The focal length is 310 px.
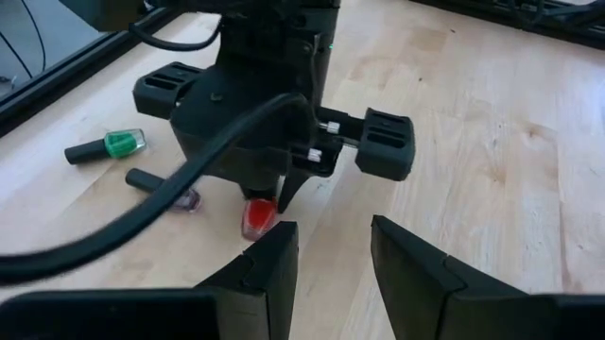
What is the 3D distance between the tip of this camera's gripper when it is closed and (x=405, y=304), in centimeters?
3.8

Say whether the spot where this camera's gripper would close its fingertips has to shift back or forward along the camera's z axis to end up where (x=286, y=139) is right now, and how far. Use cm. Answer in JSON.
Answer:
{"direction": "forward", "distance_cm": 5.2}

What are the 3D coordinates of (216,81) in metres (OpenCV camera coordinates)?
(-0.046, -0.048, 0.159)

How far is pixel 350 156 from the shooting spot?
11.37 inches

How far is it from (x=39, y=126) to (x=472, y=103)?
0.447 m

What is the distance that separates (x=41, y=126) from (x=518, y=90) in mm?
513

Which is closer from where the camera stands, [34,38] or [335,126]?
[335,126]

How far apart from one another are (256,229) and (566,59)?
0.461 m

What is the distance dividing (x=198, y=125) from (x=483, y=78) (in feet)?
1.180

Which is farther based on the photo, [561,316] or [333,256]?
[333,256]

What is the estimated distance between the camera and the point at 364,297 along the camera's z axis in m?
0.215

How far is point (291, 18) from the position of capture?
0.485 ft

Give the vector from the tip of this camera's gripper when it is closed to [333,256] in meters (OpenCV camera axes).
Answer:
(0.011, 0.044, 0.122)

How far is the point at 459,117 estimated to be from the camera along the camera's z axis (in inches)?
12.88

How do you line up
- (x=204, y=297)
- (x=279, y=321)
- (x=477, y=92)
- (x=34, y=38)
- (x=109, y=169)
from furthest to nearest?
(x=34, y=38) → (x=477, y=92) → (x=109, y=169) → (x=279, y=321) → (x=204, y=297)

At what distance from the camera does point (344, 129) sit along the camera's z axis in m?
0.211

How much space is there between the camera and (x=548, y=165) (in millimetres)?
294

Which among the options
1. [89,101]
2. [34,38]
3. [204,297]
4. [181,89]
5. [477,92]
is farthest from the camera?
[34,38]

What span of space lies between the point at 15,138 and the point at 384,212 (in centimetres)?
34.2

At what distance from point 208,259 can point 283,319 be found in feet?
0.544

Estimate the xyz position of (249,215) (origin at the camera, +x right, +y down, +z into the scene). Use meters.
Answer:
(-0.043, 0.032, 0.233)

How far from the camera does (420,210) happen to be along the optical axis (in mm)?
259

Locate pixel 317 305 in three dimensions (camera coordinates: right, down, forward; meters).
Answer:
(0.008, 0.091, 0.211)

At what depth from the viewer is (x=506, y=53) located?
40.2 centimetres

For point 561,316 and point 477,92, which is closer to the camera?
point 561,316

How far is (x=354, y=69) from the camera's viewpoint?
0.366m

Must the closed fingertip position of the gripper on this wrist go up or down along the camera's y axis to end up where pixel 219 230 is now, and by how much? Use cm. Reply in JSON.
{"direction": "down", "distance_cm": 2.6}
